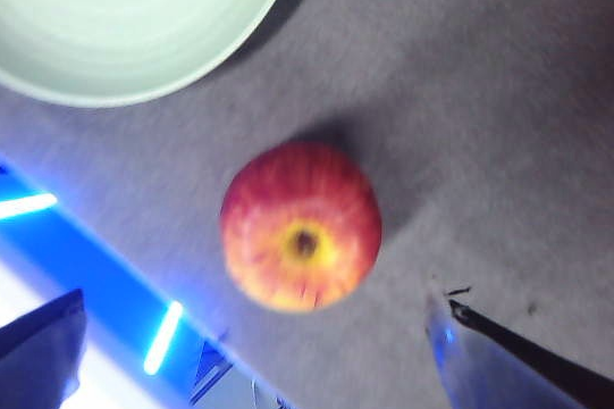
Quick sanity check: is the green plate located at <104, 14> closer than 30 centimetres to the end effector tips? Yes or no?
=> Yes.
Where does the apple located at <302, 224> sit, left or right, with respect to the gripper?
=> right
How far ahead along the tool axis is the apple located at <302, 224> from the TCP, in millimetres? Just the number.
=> 75
